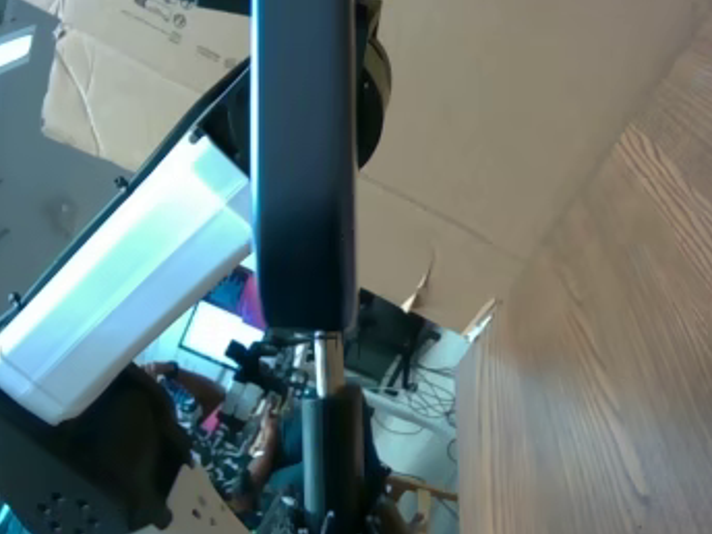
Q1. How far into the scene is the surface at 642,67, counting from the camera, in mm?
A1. 815

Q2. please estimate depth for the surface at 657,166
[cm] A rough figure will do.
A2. 71

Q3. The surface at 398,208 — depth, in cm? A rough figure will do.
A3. 99

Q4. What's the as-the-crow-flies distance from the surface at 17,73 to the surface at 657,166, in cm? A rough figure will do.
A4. 429

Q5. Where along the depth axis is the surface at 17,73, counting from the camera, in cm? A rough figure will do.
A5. 410

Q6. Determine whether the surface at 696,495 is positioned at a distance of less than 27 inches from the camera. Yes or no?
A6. Yes.

